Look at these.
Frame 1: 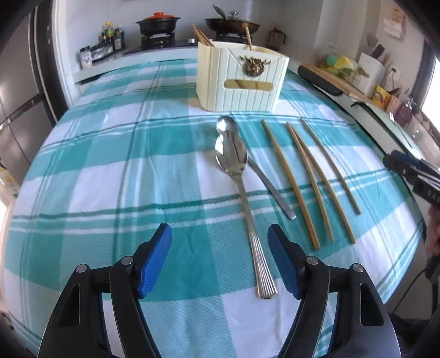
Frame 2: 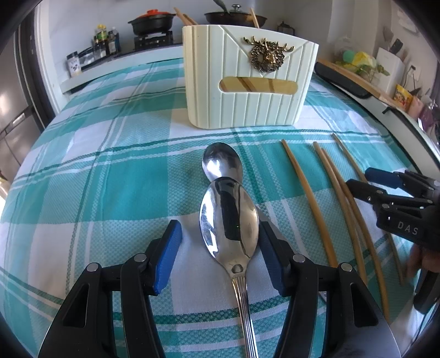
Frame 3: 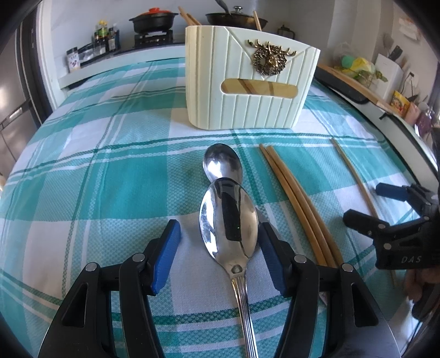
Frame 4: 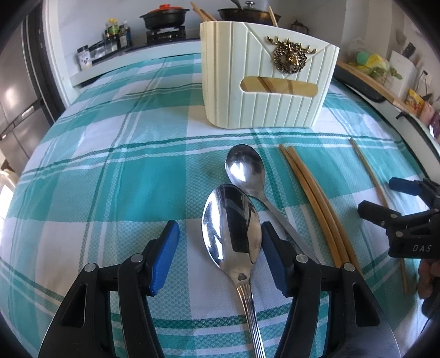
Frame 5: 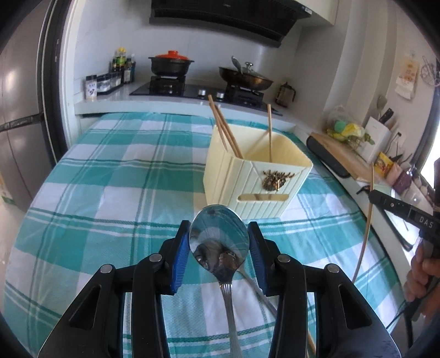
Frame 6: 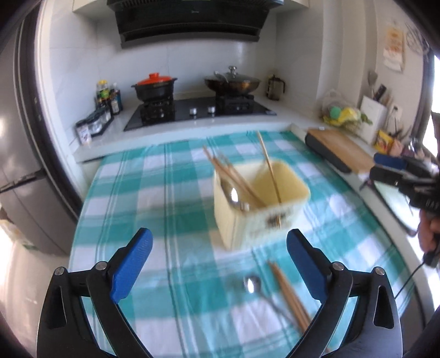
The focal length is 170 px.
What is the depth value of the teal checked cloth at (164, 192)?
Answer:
The camera is 45.0 centimetres from the teal checked cloth at (164, 192).
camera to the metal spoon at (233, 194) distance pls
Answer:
Around 30.7 centimetres.
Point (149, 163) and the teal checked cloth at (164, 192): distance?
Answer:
Approximately 16.9 centimetres.
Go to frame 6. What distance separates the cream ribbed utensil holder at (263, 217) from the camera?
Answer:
Roughly 26.0 centimetres.
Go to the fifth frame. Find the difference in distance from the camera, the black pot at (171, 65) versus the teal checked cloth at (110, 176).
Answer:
It's 36.0 centimetres farther away.
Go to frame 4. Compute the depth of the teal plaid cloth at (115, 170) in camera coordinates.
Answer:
Looks like 15.6 centimetres.
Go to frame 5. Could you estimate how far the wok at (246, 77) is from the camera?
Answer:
Looks like 71.7 centimetres.
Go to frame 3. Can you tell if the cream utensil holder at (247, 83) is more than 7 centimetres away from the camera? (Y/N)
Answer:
Y
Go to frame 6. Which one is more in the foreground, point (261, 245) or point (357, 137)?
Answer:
Should be point (261, 245).
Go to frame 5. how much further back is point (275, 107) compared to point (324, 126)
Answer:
14.2 centimetres.
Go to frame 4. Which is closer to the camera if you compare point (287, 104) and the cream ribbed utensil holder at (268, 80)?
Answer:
The cream ribbed utensil holder at (268, 80).
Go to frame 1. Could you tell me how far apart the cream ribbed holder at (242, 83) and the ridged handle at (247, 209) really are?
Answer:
Straight line: 22.0 centimetres.
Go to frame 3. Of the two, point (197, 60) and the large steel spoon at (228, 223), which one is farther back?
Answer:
Point (197, 60) is deeper.
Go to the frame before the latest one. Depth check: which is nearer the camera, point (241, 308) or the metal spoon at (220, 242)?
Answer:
The metal spoon at (220, 242), I think.
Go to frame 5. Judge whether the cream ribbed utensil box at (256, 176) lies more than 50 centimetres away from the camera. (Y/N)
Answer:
N
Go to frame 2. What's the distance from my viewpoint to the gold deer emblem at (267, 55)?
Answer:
I'd say 12.9 centimetres.
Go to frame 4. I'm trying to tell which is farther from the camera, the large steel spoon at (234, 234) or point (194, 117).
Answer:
Point (194, 117) is the farther one.
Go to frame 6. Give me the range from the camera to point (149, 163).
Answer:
55.5 centimetres, roughly.
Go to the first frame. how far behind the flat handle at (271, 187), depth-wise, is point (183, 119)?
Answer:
Roughly 7.8 centimetres farther from the camera.
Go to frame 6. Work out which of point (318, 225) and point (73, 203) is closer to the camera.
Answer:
Should be point (318, 225).
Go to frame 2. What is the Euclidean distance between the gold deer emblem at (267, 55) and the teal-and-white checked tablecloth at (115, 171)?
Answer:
19.5 centimetres
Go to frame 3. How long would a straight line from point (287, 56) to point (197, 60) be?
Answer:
~9.5 centimetres
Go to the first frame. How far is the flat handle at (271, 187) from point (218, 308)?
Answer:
Straight line: 14.4 centimetres.
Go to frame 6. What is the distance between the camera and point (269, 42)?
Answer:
89.7 centimetres, roughly.
